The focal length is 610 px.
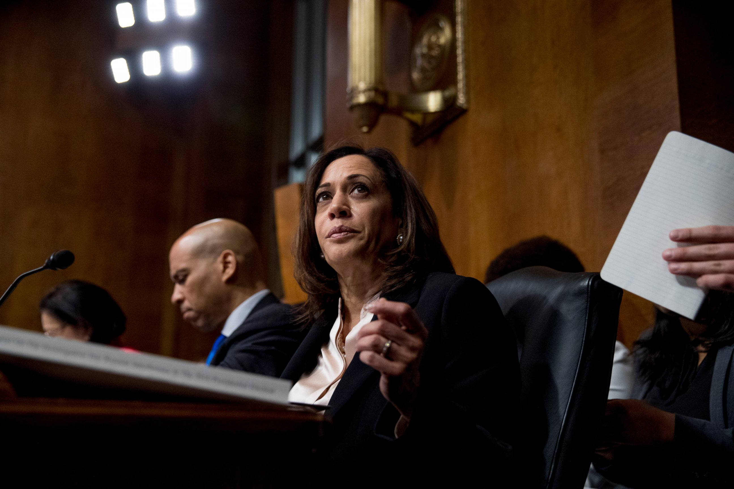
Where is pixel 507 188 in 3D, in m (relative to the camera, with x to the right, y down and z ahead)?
(0.57, -0.23, 2.50)

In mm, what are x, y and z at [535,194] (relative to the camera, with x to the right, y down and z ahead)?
(648, -192, 2348)

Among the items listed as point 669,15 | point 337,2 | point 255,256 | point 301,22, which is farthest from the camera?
point 301,22

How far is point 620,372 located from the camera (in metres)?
1.89

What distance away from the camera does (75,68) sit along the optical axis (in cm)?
562

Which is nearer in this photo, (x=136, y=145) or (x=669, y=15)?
(x=669, y=15)

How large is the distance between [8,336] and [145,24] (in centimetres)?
449

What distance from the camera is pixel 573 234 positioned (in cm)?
214

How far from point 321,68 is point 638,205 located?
460cm

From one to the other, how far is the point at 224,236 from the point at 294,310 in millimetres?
936

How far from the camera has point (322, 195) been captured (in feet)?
5.60

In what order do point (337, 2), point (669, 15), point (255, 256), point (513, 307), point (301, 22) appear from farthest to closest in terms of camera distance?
point (301, 22) > point (337, 2) > point (255, 256) > point (669, 15) > point (513, 307)

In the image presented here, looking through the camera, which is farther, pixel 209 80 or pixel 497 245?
pixel 209 80

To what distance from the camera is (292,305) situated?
232cm

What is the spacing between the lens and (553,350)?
3.84 feet

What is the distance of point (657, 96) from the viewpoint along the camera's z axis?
1806 mm

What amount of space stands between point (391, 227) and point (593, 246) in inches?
32.6

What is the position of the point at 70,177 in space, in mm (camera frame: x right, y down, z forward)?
(-2642, -593, 5445)

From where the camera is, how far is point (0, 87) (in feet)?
17.4

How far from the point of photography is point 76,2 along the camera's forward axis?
5734mm

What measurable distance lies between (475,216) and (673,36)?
3.69 ft

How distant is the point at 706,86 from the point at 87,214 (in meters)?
5.09

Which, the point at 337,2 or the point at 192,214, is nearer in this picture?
the point at 337,2
